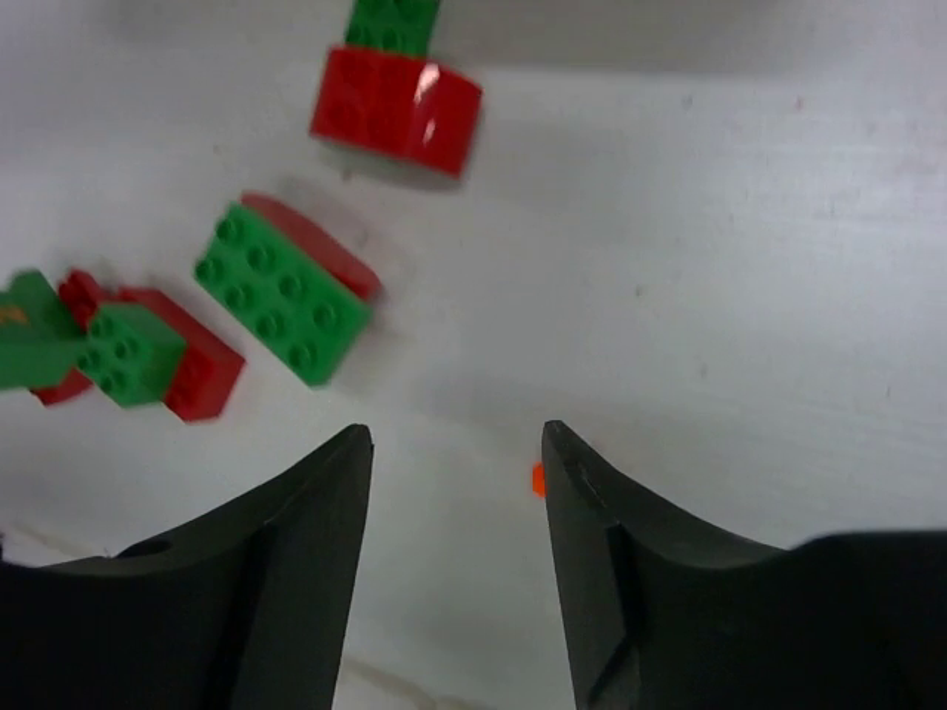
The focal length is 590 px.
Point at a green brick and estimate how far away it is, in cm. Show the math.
Position in the image: (258, 274)
Edges: (248, 329), (309, 258)
Size in the image = √((309 - 248)² + (329 - 258)²) = 94 px
Actual size ≈ 3.1 cm
Depth = focal length × actual size / size in the image = 590 × 3.1 / 94 = 19.5 cm
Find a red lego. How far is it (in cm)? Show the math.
Position in the image: (403, 107)
Edges: (321, 83), (474, 128)
Size in the image = √((474 - 321)² + (128 - 83)²) = 159 px
Actual size ≈ 5.7 cm
Depth = focal length × actual size / size in the image = 590 × 5.7 / 159 = 21.2 cm
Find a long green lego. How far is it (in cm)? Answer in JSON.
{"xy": [40, 339], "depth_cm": 24.7}
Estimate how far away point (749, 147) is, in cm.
18.3
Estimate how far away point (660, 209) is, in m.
0.19
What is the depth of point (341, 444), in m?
0.13
